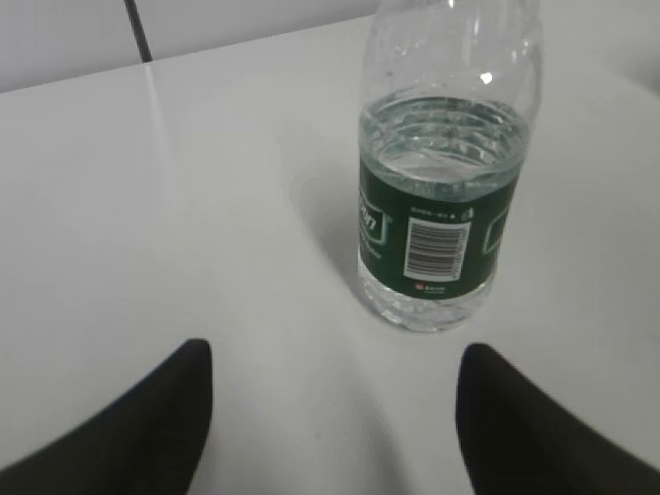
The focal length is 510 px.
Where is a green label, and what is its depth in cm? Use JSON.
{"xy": [431, 250], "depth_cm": 17.9}
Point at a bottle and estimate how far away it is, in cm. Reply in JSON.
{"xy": [455, 66], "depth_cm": 40.8}
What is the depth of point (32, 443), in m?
0.19
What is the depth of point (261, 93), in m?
0.39
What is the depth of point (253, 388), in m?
0.20
